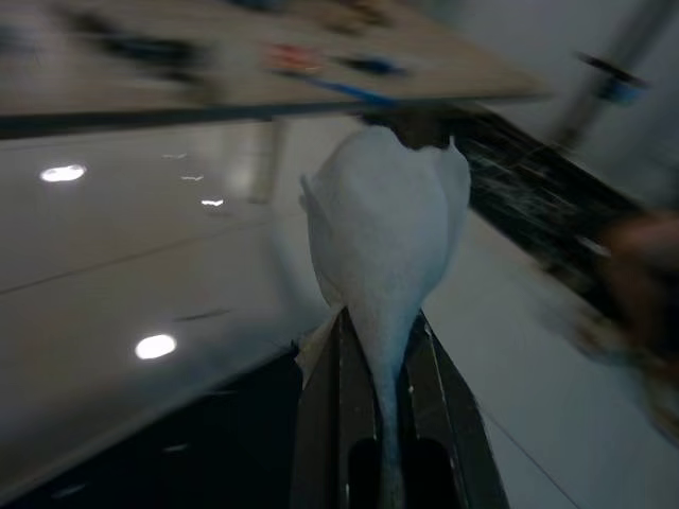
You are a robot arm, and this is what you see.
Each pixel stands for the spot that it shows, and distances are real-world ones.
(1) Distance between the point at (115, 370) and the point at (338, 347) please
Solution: ~96.2 centimeters
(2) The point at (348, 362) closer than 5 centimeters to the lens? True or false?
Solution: false
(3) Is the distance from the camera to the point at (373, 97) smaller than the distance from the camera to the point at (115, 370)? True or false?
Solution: true
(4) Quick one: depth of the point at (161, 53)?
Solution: ~39.0 centimeters
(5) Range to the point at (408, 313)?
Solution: ~8.4 centimeters
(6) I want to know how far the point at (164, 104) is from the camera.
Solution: ~32.5 centimeters
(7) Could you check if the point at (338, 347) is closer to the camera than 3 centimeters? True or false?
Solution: false
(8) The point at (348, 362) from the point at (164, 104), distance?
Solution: ~31.1 centimeters
